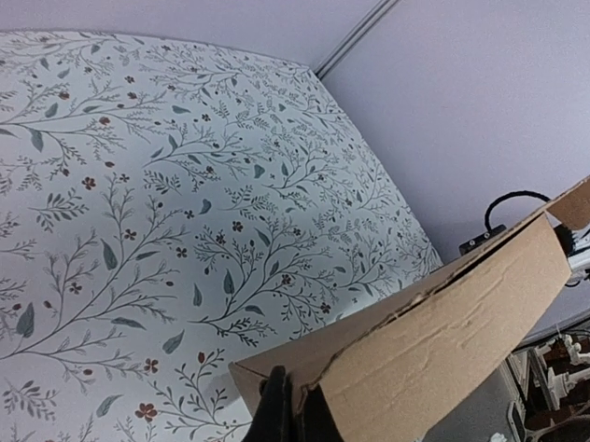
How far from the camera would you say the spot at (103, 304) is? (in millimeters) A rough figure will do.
261
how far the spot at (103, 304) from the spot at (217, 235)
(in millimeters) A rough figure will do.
168
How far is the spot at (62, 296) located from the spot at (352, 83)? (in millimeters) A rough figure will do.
912
